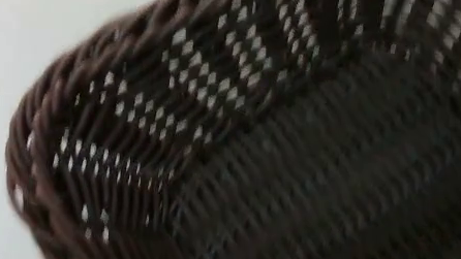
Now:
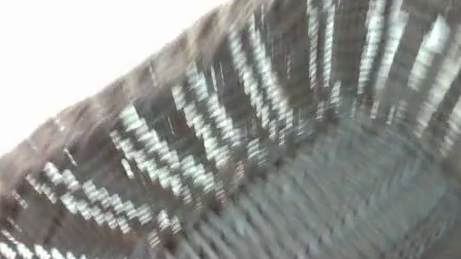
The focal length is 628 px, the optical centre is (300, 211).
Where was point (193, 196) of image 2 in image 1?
[225, 113]
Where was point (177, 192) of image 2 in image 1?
[211, 107]
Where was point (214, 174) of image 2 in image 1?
[245, 94]
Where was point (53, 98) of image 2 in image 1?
[97, 17]
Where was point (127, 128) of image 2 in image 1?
[174, 43]
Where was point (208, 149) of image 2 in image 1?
[242, 71]
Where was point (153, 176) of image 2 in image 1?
[191, 90]
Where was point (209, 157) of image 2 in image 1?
[242, 77]
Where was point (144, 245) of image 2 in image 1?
[178, 152]
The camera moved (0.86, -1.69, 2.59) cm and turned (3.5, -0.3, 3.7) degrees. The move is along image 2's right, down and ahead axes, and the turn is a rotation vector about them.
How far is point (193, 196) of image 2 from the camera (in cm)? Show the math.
In image 1: (225, 113)
Lens distortion: small
Corrected for the turn = (225, 113) rotated by (-3.5, 0.3, -3.7) degrees = (224, 157)
Parallax in y = 157 - 196 = -39 px
Pixels from centre = 157 - 211 = -54 px
Depth = (focal length · move down - pixels from centre · move ahead) / parallax = (628 · (-1.69) - (-54) · 2.59) / (-39) = (-1061.32 - (-139.86)) / (-39) = -921.46 / (-39) = 23.6 cm
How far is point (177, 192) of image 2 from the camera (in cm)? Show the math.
In image 1: (211, 107)
Lens distortion: small
Corrected for the turn = (211, 107) rotated by (-3.5, 0.3, -3.7) degrees = (210, 152)
Parallax in y = 152 - 192 = -40 px
Pixels from centre = 152 - 211 = -59 px
Depth = (focal length · move down - pixels from centre · move ahead) / parallax = (628 · (-1.69) - (-59) · 2.59) / (-40) = (-1061.32 - (-152.81)) / (-40) = -908.51 / (-40) = 22.7 cm
